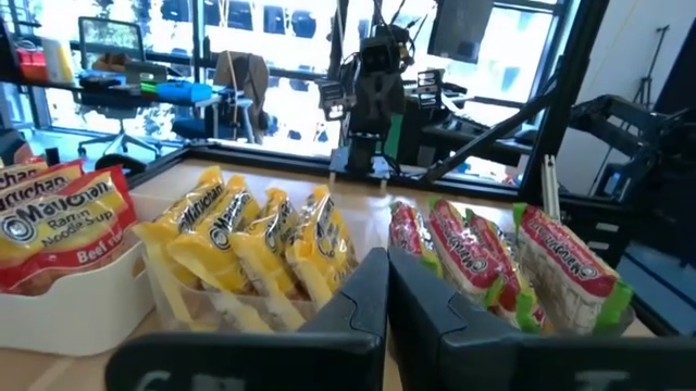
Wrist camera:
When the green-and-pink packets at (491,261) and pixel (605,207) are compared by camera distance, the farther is pixel (605,207).
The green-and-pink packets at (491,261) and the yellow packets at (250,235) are 19 cm apart.
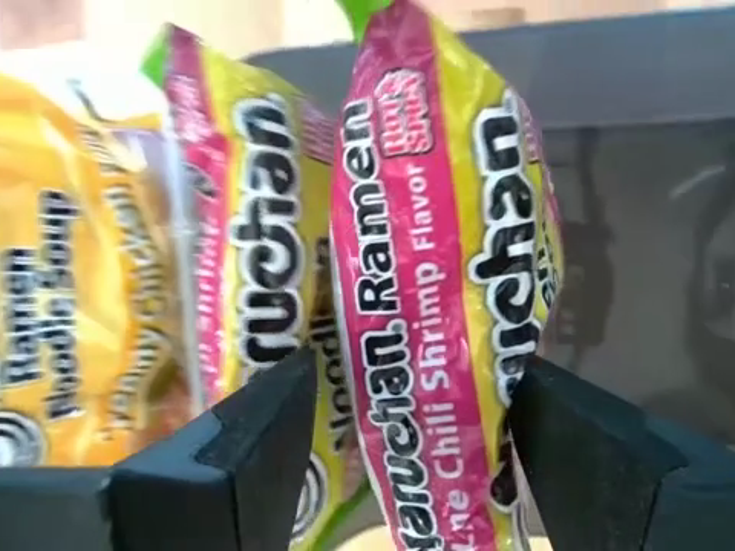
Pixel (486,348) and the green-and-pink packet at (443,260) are 2 cm apart.
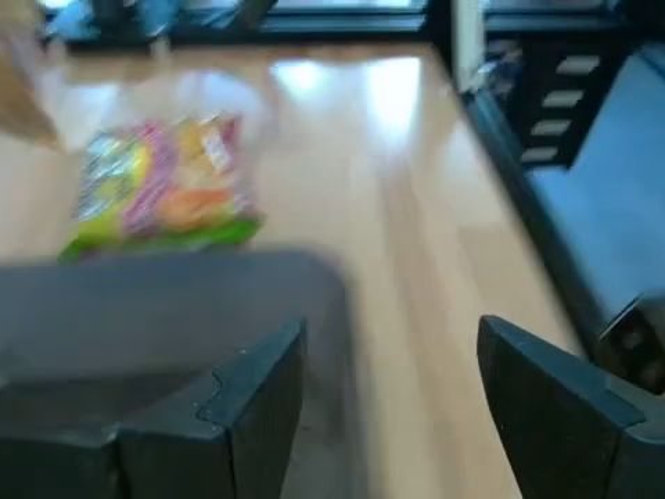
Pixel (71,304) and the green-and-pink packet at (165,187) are 10 cm apart.
